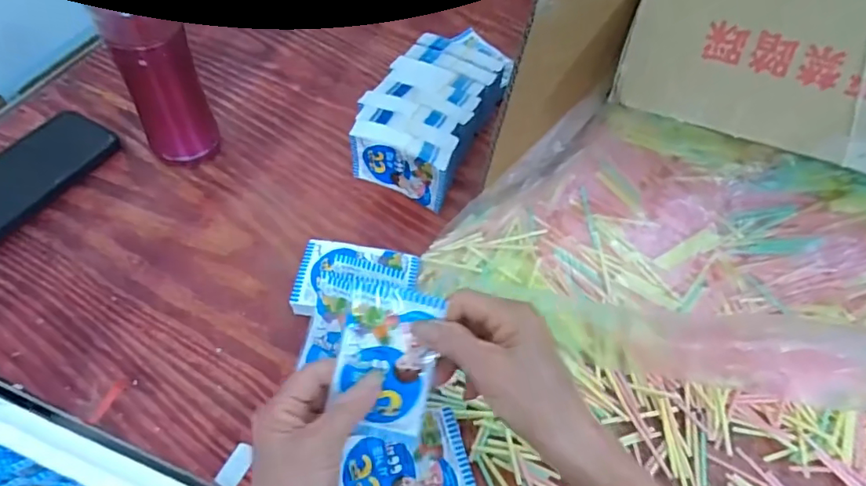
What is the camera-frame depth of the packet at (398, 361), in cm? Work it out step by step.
Edges: (396, 286), (367, 425)
True span parallel to the image plane: about 9.6 cm
Span in pixels = sqrt((396 - 367)^2 + (425 - 286)^2) = 142 px
Focal length: about 520 px
Distance = focal length * true span / span in pixels = 520 * 9.6 / 142 = 35.2 cm
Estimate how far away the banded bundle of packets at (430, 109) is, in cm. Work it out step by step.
Edges: (469, 28), (381, 186)
True span parallel to the image plane: about 20.1 cm
Span in pixels = sqrt((469 - 381)^2 + (186 - 28)^2) = 181 px
Distance = focal length * true span / span in pixels = 520 * 20.1 / 181 = 57.7 cm
